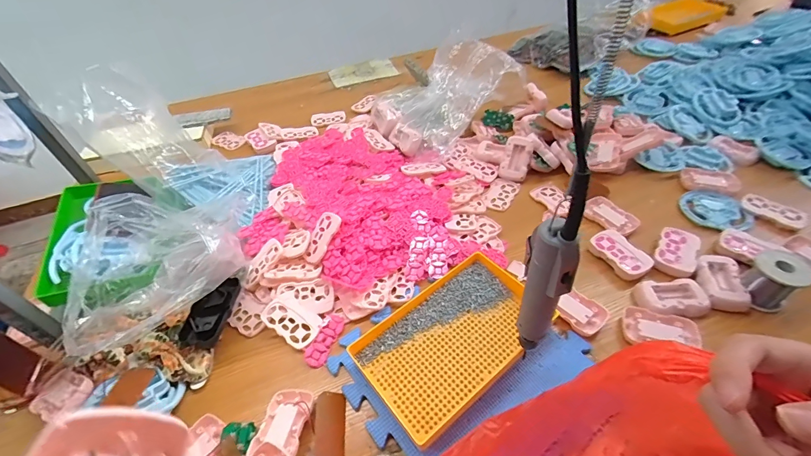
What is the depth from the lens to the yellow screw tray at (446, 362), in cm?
49.2
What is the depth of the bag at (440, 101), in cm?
83.7
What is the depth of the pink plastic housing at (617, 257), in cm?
58.1
